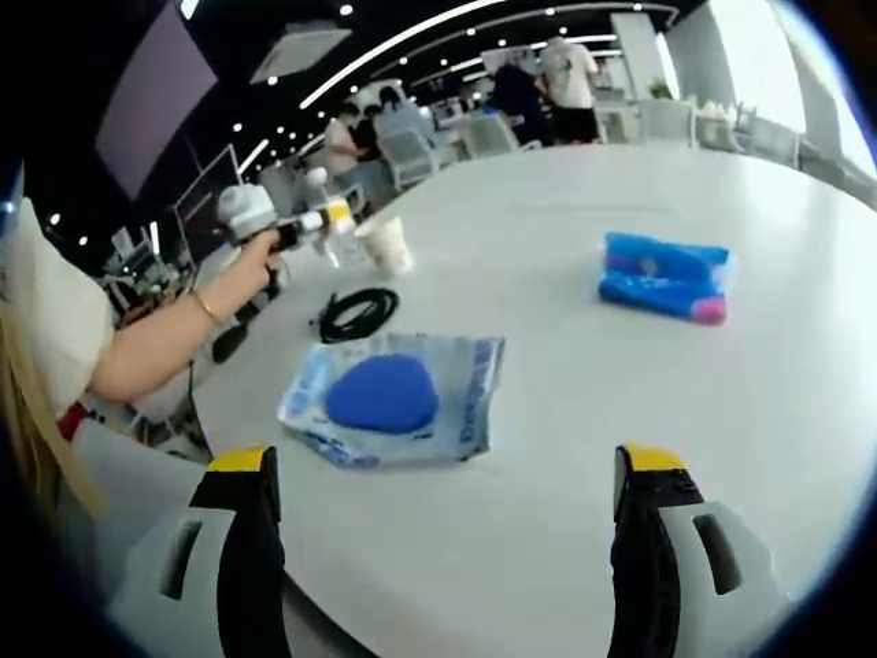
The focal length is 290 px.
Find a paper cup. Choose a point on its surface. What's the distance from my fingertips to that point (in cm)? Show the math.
Where the fingertips would meet: at (468, 442), depth ≈ 12.8 cm
Paper cup: at (381, 236), depth ≈ 37.3 cm
Forward = object depth - fingertip depth = 37.3 - 12.8 = 24.5 cm
Right of the fingertips ≈ -9.5 cm
Down from the fingertips ≈ -17.3 cm
Total distance = √(forward² + right² + down²) = √(24.5² + (-9.5)² + (-17.3)²) = 31.5 cm
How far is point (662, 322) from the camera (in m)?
0.195
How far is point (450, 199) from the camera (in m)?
0.645
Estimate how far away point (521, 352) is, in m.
0.231
